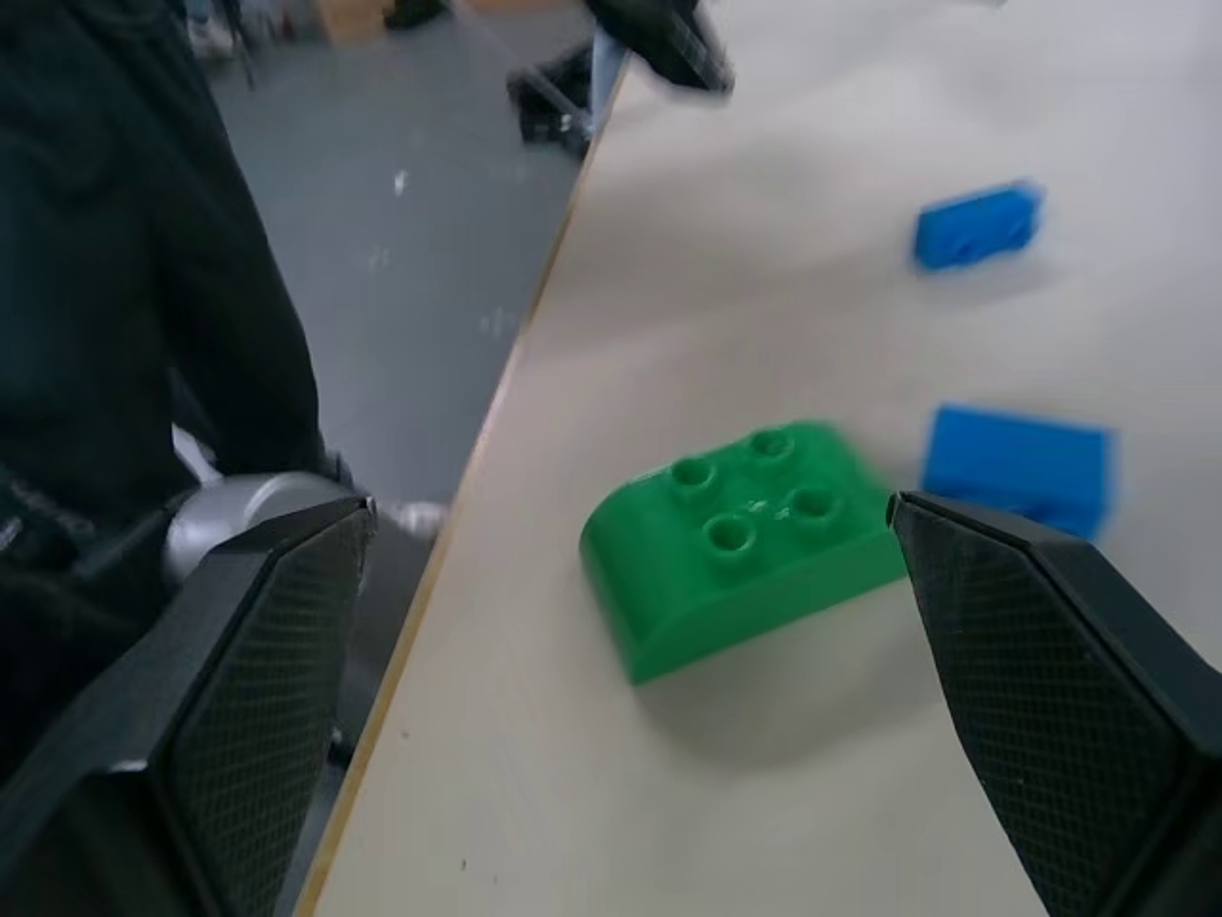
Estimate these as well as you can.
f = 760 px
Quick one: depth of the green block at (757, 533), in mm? The camera is 128 mm from the green block at (757, 533).
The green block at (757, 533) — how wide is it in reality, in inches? Something like 1.3 in.
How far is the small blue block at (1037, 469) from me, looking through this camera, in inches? I'd say 5.4 in.
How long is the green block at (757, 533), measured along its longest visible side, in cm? Looks like 5.5 cm.
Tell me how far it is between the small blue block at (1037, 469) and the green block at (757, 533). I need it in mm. About 55 mm.
